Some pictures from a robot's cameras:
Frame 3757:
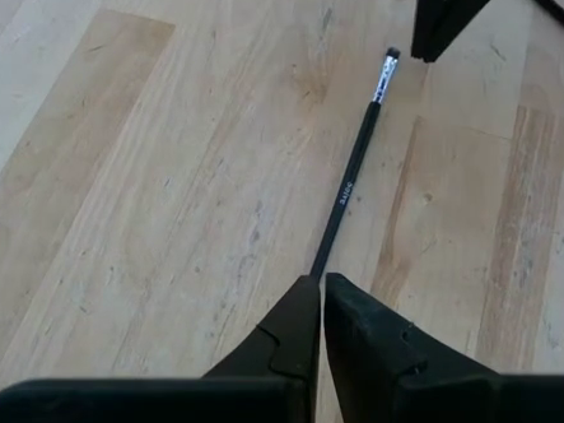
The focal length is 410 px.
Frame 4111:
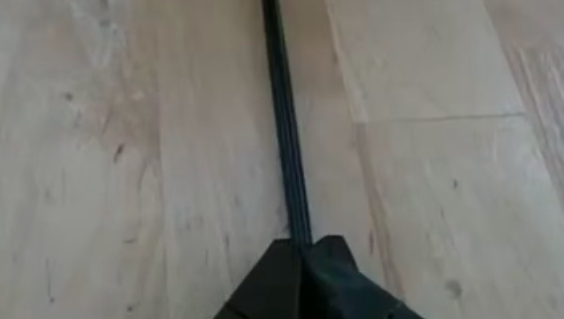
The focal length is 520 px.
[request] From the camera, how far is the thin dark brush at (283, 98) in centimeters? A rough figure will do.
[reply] 12 cm.
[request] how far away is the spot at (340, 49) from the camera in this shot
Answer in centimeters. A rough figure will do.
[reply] 13 cm.
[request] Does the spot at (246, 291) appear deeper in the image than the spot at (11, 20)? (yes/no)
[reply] No.
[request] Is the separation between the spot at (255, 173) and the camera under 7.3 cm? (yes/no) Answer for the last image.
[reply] No.
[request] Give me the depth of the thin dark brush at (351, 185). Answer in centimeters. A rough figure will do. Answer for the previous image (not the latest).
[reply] 19 cm.
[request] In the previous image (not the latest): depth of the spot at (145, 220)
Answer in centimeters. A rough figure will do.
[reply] 19 cm.
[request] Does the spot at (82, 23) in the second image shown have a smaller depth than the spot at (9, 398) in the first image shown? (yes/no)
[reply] No.
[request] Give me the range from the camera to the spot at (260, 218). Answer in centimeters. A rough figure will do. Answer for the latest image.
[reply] 11 cm.
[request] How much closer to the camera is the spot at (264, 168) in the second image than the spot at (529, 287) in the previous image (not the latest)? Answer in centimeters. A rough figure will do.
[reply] 6 cm.
